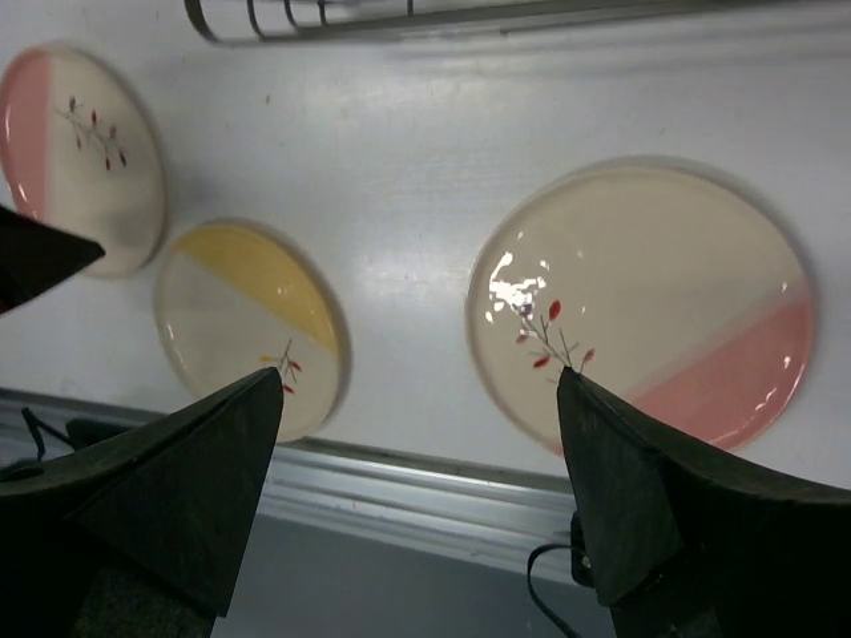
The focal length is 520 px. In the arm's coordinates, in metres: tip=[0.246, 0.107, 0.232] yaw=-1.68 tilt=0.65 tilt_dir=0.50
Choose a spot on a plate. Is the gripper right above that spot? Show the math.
Plate: at (642, 278)
Going straight down, the gripper lands at: (564, 236)
Offset right in the picture ≈ 0.051 m
Offset up in the picture ≈ -0.023 m
Picture right, in the arm's axes = (cos(yaw), sin(yaw)) = (cos(-1.68), sin(-1.68)) = (-0.109, -0.994)
Picture up, in the arm's axes = (-sin(yaw), cos(yaw)) = (0.994, -0.109)
Move = offset right × picture right + offset up × picture up = 0.051 × (-0.109, -0.994) + (-0.023) × (0.994, -0.109) = (-0.028, -0.048) m
Goal = tip + move = (0.246, 0.107) + (-0.028, -0.048) = (0.218, 0.059) m
Length of the move = √((-0.028)² + (-0.048)²) = 0.056 m
Lined up (within 0.02 m)? 0.056 ≥ 0.02, so no
